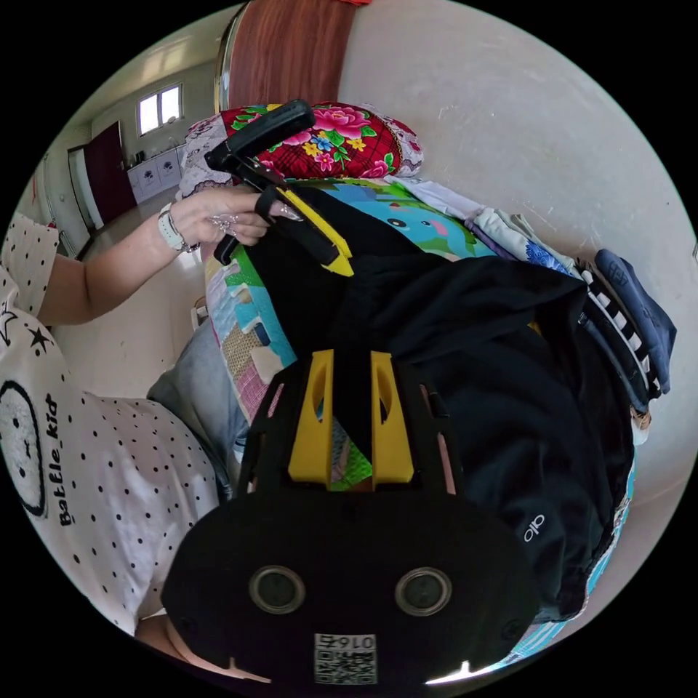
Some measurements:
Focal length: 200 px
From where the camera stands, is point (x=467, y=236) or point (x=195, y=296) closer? point (x=467, y=236)
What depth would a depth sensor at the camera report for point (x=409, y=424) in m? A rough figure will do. 0.08
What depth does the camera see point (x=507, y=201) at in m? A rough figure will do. 0.67
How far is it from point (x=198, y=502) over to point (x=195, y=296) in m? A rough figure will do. 1.47
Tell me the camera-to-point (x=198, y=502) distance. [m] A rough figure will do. 0.23
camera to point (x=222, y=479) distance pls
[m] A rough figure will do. 0.36
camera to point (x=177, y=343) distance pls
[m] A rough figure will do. 1.03
